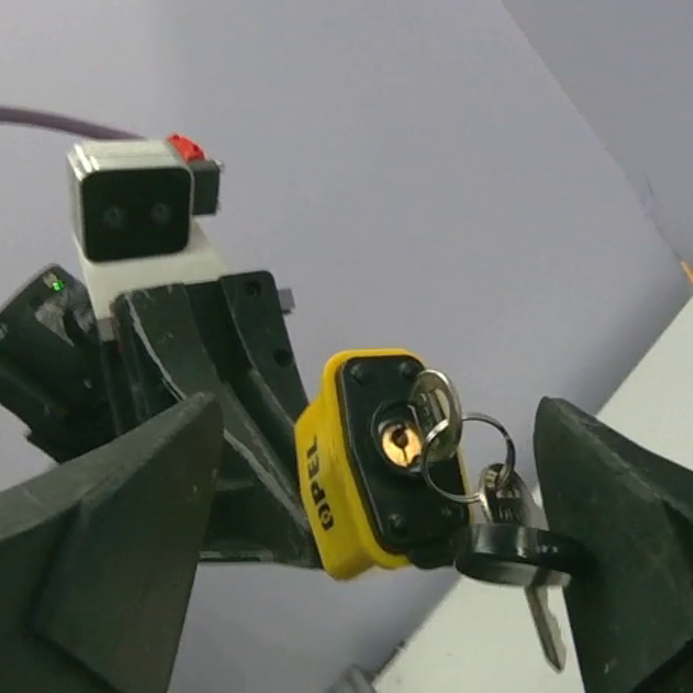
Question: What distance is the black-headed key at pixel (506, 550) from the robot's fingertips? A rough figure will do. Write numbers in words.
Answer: Five centimetres

